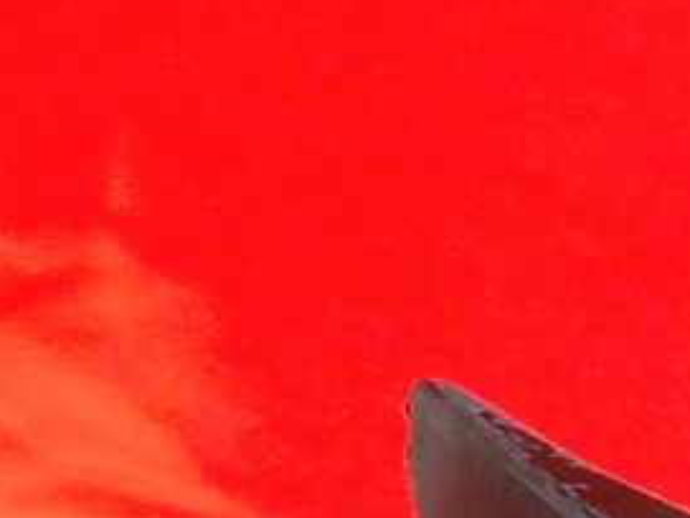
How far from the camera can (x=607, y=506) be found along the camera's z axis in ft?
0.333

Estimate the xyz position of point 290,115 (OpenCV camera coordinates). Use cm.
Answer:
(-1.2, -2.9, 22.2)

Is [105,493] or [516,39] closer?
[516,39]

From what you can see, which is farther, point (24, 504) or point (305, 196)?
point (24, 504)

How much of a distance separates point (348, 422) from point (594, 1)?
9.9 cm

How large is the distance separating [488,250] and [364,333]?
0.101 feet

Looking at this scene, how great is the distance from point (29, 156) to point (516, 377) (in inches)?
4.41

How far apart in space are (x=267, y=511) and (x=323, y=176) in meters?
0.079

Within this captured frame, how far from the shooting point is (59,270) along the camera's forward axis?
9.17 inches

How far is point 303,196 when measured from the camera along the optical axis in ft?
0.745

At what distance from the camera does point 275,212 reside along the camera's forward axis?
0.228 m

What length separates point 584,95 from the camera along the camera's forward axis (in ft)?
0.719

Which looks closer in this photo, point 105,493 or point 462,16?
point 462,16

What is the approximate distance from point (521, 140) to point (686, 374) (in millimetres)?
59

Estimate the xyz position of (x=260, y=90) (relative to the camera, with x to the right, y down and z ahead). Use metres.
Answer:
(-0.018, -0.034, 0.220)

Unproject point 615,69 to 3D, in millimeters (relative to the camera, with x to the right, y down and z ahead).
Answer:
(49, -35, 217)

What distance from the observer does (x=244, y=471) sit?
0.808ft

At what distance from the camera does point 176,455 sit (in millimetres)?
246

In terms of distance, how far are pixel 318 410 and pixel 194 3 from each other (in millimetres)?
90

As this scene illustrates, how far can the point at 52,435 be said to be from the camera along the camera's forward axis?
245 millimetres

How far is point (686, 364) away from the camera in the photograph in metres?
0.235
